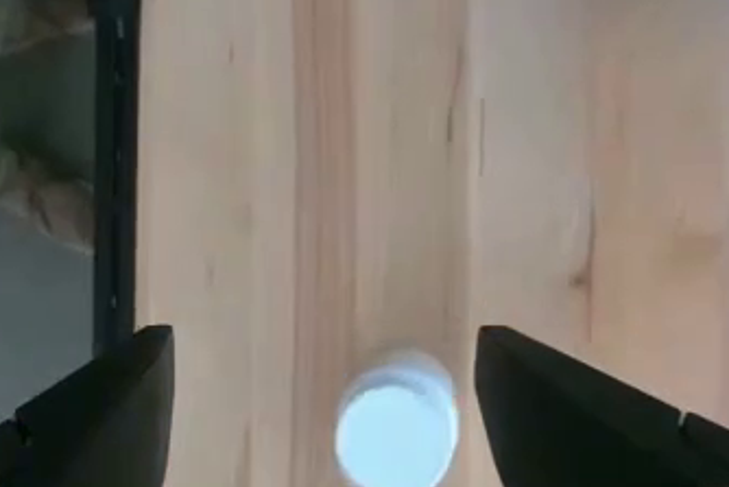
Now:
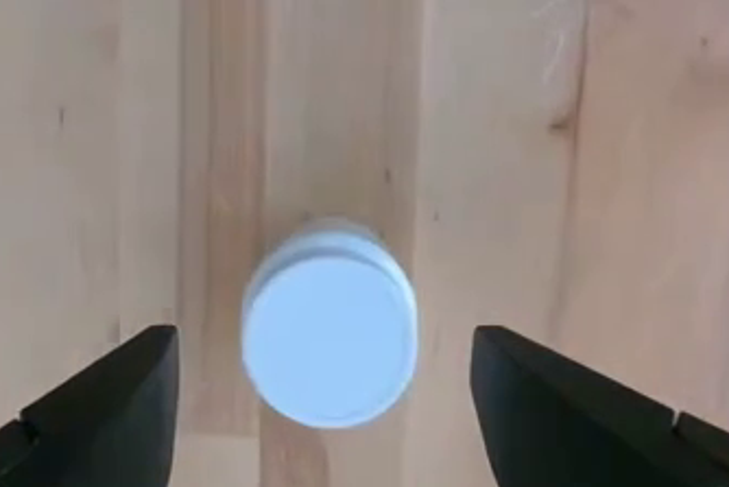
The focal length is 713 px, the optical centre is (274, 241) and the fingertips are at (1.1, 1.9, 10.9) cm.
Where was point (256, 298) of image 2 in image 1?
[348, 407]
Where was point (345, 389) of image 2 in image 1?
[405, 475]
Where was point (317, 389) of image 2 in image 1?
[392, 471]
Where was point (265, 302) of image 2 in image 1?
[354, 410]
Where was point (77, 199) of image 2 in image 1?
[220, 334]
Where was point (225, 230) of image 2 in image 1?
[327, 352]
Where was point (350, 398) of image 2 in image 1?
[415, 478]
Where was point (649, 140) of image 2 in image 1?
[648, 293]
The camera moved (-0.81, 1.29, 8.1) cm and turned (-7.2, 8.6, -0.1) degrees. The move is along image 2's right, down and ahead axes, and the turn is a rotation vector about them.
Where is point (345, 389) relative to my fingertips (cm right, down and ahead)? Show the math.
Same point in image 1: (405, 475)
Lens distortion: small
Corrected for the turn = (405, 475) rotated by (7.2, -8.6, 0.1) degrees = (294, 376)
Parallax in x = 294 - 345 = -51 px
Pixels from centre = 294 - 274 = 20 px
Depth = (focal length * move right - pixels from centre * move ahead) / parallax = (713 * (-0.81) - 20 * 8.1) / (-51) = (-577.53 - 162) / (-51) = -739.53 / (-51) = 14.5 cm
Right of the camera = (x - centre x) * depth / focal length = (345 - 274) * 14.5 / 713 = 1.4 cm
Down from the camera = (y - centre y) * depth / focal length = (389 - 241) * 14.5 / 713 = 3.0 cm
Offset = (right, down, depth) - fingertips = (1.4, 3.0, 14.5) - (1.1, 1.9, 10.9) = (0.3, 1.1, 3.6) cm
Would closing now pinch that exact spot? no
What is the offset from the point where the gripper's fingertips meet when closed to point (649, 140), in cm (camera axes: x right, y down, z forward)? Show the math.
Same point in image 1: (648, 293)
Lens distortion: small
Corrected for the turn = (648, 293) rotated by (7.2, -8.6, 0.1) degrees = (520, 203)
Parallax in x = 520 - 649 = -129 px
Pixels from centre = 520 - 274 = 246 px
Depth = (focal length * move right - pixels from centre * move ahead) / parallax = (713 * (-0.81) - 246 * 8.1) / (-129) = (-577.53 - 1992.6) / (-129) = -2570.13 / (-129) = 19.9 cm
Right of the camera = (x - centre x) * depth / focal length = (649 - 274) * 19.9 / 713 = 10.5 cm
Down from the camera = (y - centre y) * depth / focal length = (140 - 241) * 19.9 / 713 = -2.8 cm
Offset = (right, down, depth) - fingertips = (10.5, -2.8, 19.9) - (1.1, 1.9, 10.9) = (9.4, -4.7, 9.0) cm
Would closing now pinch that exact spot? no
